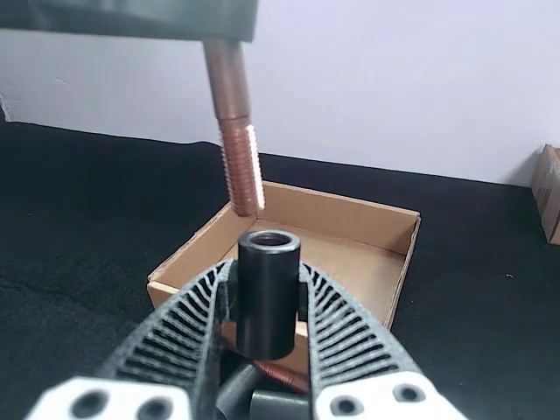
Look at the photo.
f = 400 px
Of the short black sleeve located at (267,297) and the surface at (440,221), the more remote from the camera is the surface at (440,221).
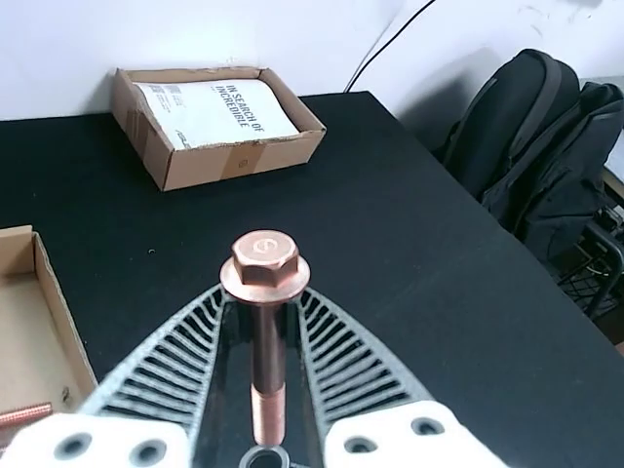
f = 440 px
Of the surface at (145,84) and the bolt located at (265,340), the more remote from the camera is the surface at (145,84).
